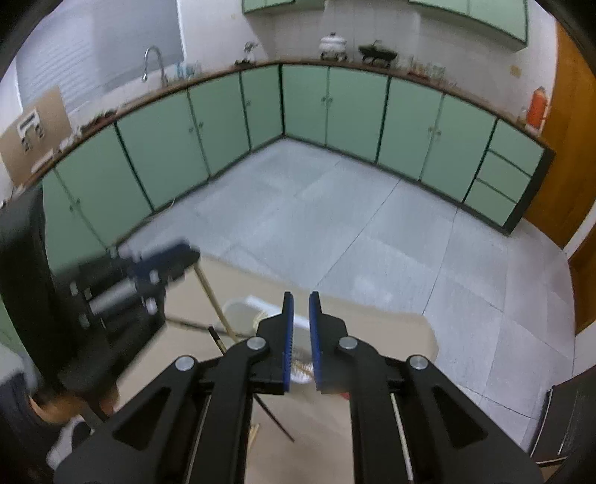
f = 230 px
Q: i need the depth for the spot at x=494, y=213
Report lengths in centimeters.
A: 115.2
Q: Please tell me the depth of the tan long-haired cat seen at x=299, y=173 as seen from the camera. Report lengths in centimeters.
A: can't see any tan long-haired cat
